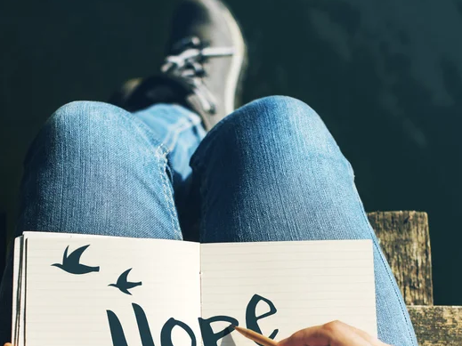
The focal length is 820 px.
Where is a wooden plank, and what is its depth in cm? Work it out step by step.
Position in the image: (407, 252)
Endpoints: (393, 211), (425, 304)
Apparent size = sqrt((425 - 393)^2 + (304 - 211)^2) = 98 px
Actual size: about 9.9 cm
Distance = focal length * actual size / apparent size = 820 * 9.9 / 98 = 82.8 cm
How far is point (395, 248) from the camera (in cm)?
82.5
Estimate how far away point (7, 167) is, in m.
1.121
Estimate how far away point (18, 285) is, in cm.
66.6
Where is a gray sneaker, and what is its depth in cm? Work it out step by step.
Position in the image: (195, 63)
Endpoints: (133, 111), (231, 13)
Apparent size = sqrt((231 - 133)^2 + (111 - 13)^2) = 139 px
Actual size: about 18.2 cm
Distance = focal length * actual size / apparent size = 820 * 18.2 / 139 = 107.4 cm
